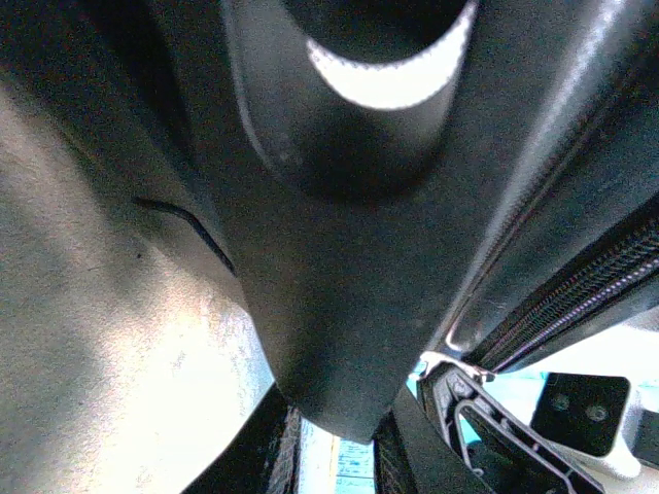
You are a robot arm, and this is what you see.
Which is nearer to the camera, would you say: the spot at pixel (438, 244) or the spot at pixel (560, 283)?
spot at pixel (438, 244)

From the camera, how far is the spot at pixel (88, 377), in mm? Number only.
77

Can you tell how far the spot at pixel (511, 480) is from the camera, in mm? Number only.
165

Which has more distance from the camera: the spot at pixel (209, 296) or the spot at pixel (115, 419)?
spot at pixel (209, 296)

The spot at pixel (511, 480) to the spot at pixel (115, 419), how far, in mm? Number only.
156

